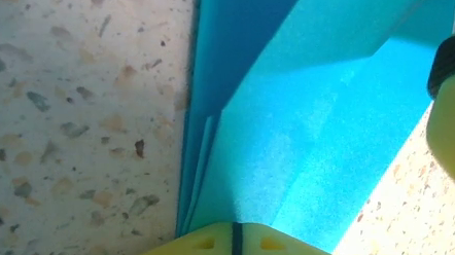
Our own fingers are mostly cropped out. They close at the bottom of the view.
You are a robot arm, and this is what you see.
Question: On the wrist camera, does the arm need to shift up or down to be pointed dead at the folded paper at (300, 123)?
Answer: Nudge it up.

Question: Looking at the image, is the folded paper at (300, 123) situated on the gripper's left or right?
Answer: For the folded paper at (300, 123), it's right.

